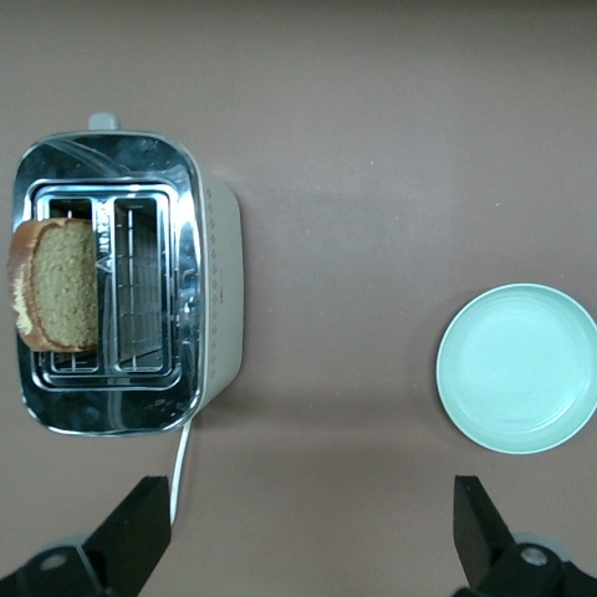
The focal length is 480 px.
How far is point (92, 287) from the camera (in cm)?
40.7
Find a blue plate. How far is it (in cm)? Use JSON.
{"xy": [522, 360], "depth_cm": 57.2}
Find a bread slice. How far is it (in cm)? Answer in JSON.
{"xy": [54, 251], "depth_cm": 36.2}
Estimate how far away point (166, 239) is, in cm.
38.2
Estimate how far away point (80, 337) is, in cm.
39.0
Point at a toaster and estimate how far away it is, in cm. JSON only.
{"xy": [163, 218], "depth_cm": 38.3}
